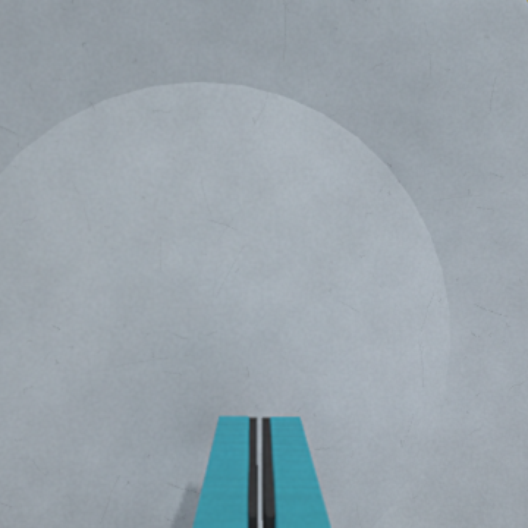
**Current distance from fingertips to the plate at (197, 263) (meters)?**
about 0.046 m

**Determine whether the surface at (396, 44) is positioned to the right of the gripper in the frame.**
yes

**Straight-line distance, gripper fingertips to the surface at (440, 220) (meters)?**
about 0.079 m

